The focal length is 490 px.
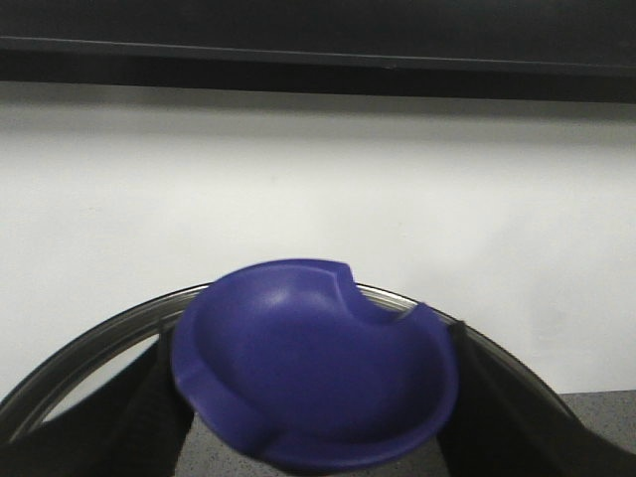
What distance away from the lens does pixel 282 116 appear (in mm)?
348

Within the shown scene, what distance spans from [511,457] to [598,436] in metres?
0.014

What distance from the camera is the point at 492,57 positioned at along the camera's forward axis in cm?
28.4

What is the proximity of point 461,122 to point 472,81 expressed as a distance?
8.3 cm

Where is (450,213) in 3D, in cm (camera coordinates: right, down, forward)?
(10.7, -0.5, 39.6)

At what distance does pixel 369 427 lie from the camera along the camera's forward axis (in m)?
0.097

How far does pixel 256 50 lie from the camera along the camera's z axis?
0.263 metres

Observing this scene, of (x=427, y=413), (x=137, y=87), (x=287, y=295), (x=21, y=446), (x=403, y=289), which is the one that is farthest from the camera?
(x=403, y=289)

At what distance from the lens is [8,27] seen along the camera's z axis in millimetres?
248

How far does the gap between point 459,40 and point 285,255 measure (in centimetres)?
20.2

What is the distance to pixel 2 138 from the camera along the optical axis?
1.084 feet

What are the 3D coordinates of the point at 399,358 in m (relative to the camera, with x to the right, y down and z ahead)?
(0.018, 0.031, 0.108)

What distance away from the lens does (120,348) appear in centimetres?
17.3

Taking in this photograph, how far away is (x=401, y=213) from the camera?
39.0 cm

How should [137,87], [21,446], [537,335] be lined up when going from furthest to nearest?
1. [537,335]
2. [137,87]
3. [21,446]

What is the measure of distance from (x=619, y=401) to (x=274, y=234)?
1.263ft

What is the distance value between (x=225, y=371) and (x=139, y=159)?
27.5cm

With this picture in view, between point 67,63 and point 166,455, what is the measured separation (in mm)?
228

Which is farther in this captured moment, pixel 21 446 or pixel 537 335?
pixel 537 335

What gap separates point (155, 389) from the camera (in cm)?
8.6

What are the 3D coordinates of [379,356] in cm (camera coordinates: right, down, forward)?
(1.4, 3.1, 11.0)

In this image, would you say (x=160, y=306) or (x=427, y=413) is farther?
(x=160, y=306)

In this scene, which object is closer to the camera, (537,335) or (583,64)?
(583,64)
